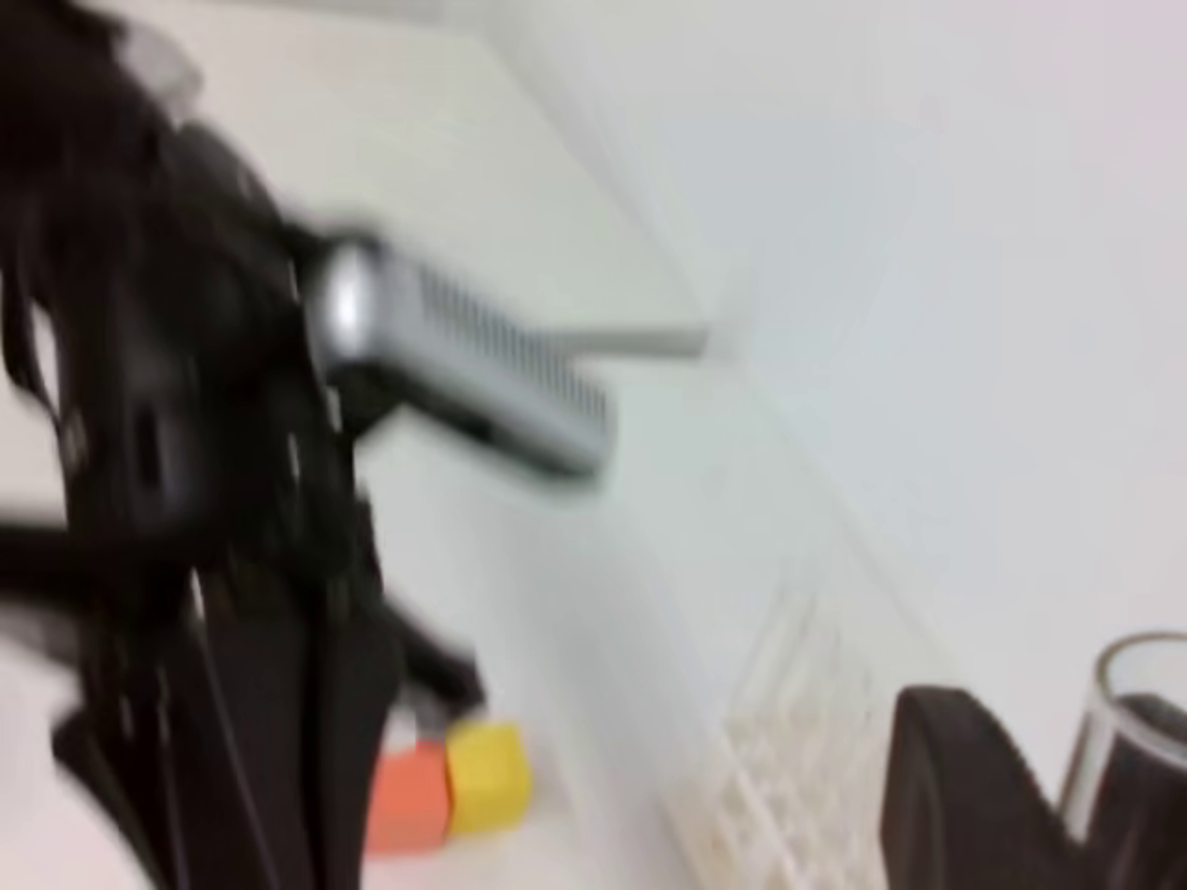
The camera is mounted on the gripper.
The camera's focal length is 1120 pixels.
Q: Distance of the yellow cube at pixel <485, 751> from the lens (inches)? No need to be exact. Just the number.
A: 21
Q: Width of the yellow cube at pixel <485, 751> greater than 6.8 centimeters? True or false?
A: false
